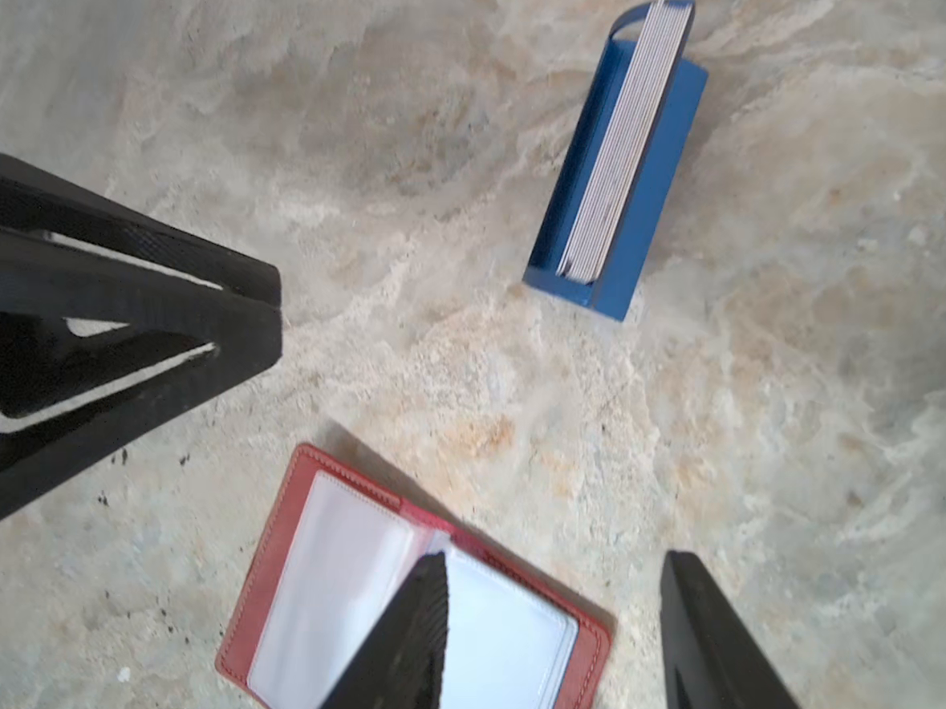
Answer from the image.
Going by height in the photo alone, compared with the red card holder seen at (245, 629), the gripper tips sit higher.
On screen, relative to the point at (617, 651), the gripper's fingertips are higher.
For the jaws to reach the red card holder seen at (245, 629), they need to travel 14.7 centimetres left, 17.2 centimetres down and 10.3 centimetres forward.
